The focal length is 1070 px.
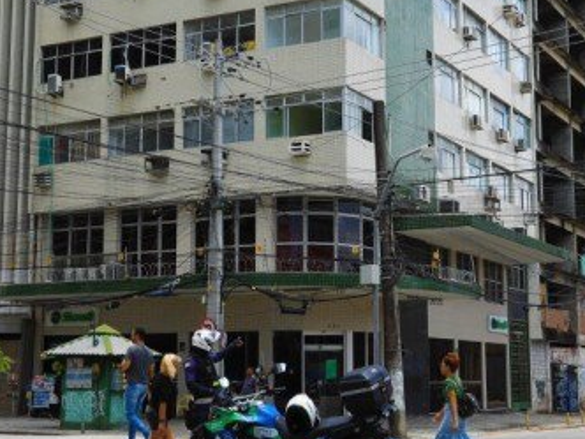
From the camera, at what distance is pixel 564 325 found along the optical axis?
54.7 meters

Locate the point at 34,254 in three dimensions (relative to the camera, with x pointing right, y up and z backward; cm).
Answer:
(-969, -132, -4012)

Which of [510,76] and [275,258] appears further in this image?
[510,76]

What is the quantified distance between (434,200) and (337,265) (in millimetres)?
6034

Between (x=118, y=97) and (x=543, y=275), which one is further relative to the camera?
(x=543, y=275)

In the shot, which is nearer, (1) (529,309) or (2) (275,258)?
(2) (275,258)

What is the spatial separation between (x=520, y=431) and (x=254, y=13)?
53.3 feet

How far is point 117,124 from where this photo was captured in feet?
128

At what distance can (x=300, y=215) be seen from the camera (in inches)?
1376

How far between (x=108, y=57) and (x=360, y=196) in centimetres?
1145

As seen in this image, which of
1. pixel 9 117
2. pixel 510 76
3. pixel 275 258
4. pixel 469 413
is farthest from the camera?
pixel 510 76

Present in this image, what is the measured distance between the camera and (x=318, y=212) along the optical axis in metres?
34.9

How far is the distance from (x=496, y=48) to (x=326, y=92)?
15934 millimetres

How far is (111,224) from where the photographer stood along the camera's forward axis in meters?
38.4

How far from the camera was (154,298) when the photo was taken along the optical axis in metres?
37.7

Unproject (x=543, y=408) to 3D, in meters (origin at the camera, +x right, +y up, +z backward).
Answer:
(11.93, -8.96, -51.15)

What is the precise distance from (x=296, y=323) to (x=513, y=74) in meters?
19.7

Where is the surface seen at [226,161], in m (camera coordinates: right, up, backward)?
(-2.21, 1.95, -35.80)

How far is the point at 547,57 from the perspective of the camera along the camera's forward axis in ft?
189

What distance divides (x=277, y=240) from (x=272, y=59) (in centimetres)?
613

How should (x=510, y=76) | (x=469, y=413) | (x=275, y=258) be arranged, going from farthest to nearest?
1. (x=510, y=76)
2. (x=275, y=258)
3. (x=469, y=413)

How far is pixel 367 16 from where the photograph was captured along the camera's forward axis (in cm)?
3629

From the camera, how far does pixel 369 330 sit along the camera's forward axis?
36282 mm
